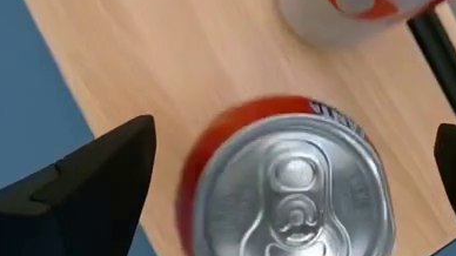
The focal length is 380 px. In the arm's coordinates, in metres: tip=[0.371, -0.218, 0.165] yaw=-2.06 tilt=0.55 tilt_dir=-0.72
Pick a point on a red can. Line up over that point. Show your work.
Red can: at (285, 203)
Where the gripper would land: (297, 141)
Error right in the image ≈ -0.004 m
Error up in the image ≈ -0.019 m
Image right, in the arm's axes = (cos(yaw), sin(yaw)) = (cos(-2.06), sin(-2.06)) = (-0.470, -0.883)
Image up, in the arm's axes = (-sin(yaw), cos(yaw)) = (0.883, -0.470)
Move = error right * image right + error up * image up = -0.004 * (-0.470, -0.883) + (-0.019) * (0.883, -0.470) = (-0.015, 0.012) m
Goal = tip + move = (0.371, -0.218) + (-0.015, 0.012) = (0.356, -0.206) m
Distance to move = sqrt((-0.015)^2 + 0.012^2) = 0.019 m
Lined up before the move (within 0.02 m)? 0.019 < 0.02, so yes
